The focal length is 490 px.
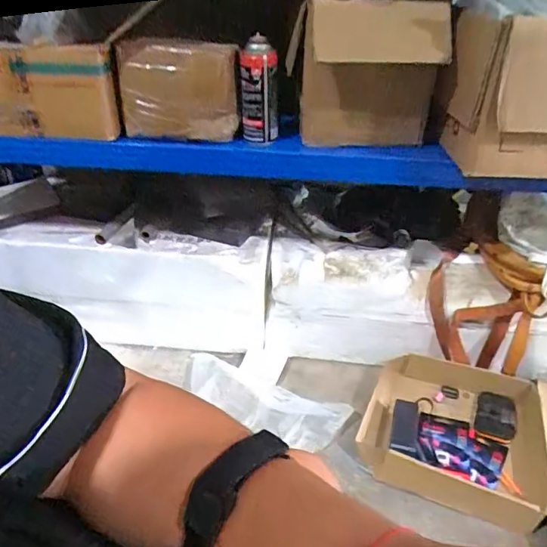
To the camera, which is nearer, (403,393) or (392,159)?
(392,159)

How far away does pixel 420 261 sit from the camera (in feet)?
3.532

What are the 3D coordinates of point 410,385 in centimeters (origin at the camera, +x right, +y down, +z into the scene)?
(32.1, 26.3, 114.2)

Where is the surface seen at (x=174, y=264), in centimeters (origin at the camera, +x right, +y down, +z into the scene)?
(-21.8, -2.1, 107.9)

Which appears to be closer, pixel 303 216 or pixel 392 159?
pixel 392 159

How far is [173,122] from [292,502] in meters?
0.742

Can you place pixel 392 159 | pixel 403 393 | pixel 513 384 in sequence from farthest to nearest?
pixel 403 393, pixel 513 384, pixel 392 159

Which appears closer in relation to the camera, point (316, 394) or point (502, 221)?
point (502, 221)

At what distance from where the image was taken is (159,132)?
0.884 meters

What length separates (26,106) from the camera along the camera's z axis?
846 mm

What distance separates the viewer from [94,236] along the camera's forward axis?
3.519 ft

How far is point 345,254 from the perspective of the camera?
1.068 m

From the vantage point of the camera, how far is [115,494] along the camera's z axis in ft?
0.937

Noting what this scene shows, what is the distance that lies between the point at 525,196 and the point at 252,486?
0.945 meters

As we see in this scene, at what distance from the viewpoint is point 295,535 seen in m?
0.233

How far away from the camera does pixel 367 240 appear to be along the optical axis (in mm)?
1086

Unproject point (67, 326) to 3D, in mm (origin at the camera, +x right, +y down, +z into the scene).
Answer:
(-139, 35, 329)

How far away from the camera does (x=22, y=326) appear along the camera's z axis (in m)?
0.309

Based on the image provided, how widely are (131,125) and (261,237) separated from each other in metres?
0.361

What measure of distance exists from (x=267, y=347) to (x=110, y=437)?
86.3 centimetres

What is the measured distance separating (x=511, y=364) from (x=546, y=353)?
11.5 cm

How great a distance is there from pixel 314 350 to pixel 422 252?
1.116ft

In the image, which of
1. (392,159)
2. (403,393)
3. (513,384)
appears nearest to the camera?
(392,159)
